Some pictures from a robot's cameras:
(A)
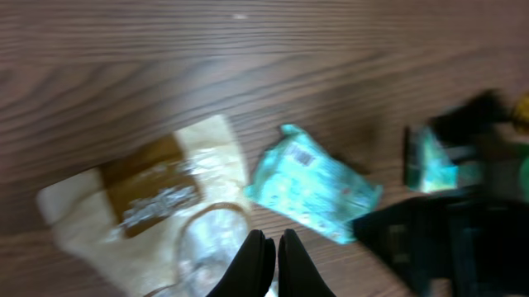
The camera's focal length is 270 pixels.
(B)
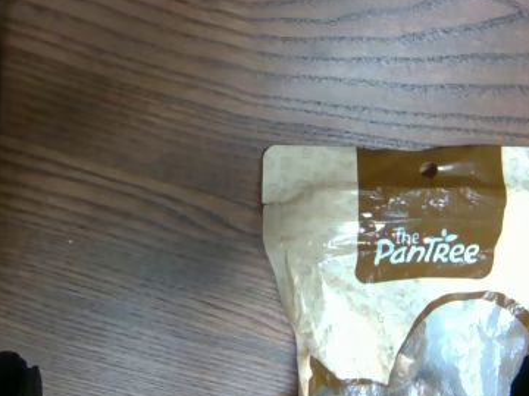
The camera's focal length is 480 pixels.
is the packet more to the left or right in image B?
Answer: Right
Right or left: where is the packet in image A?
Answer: Left
